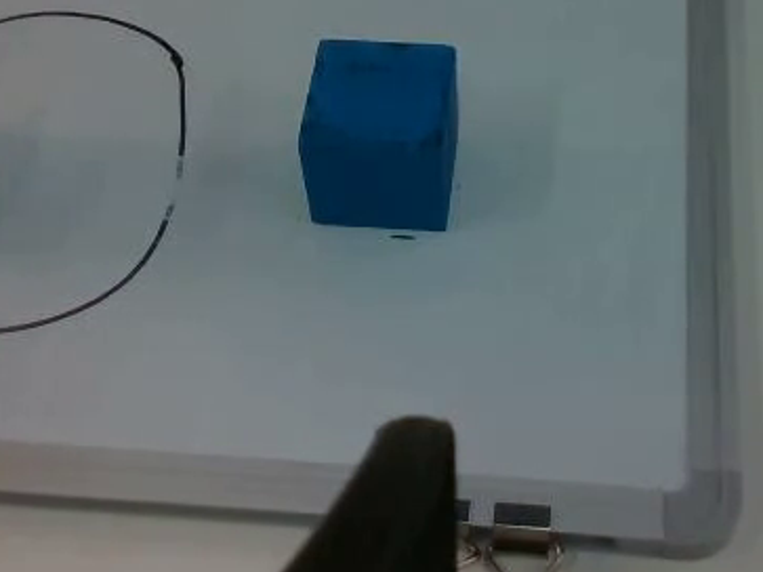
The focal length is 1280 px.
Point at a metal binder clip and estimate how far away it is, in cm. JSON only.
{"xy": [524, 530], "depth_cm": 38.9}
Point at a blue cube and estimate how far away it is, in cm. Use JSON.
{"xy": [379, 116], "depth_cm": 43.5}
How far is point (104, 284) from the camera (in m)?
0.455
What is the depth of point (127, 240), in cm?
46.7
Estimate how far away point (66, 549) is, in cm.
39.9
